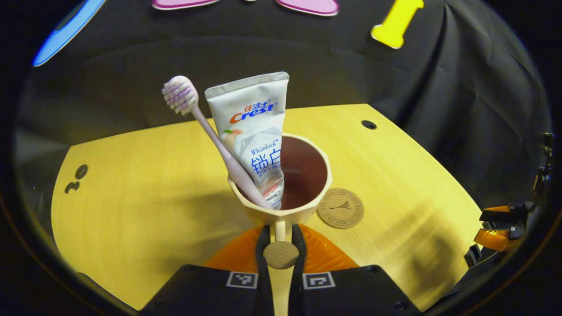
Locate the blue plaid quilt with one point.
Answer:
I can't see the blue plaid quilt here.
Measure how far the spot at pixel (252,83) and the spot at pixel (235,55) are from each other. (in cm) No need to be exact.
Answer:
Close to 27 centimetres.
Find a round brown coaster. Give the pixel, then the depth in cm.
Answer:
(340,207), 29 centimetres
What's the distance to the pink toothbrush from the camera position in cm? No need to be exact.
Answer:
It's about 12 centimetres away.
